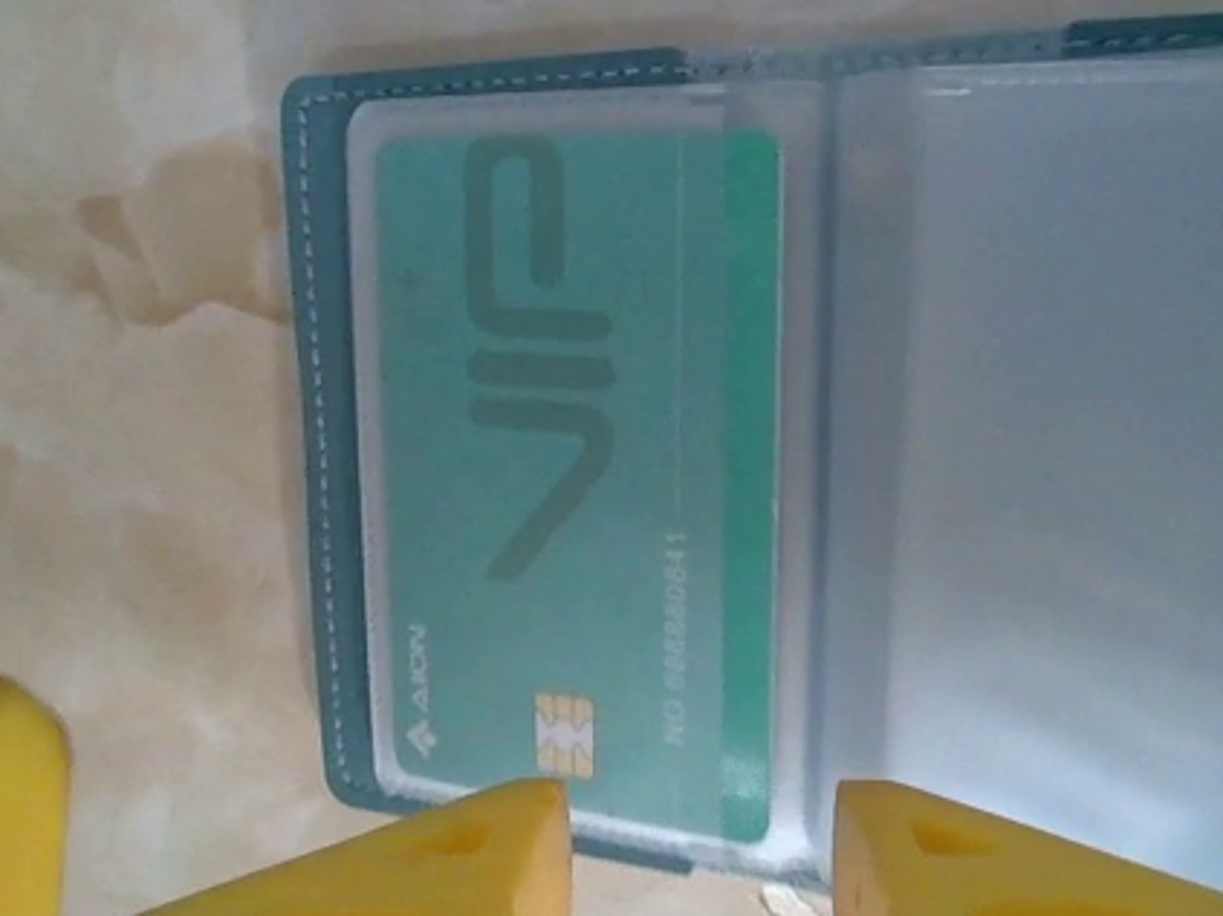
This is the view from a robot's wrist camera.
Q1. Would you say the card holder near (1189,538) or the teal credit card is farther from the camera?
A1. The teal credit card.

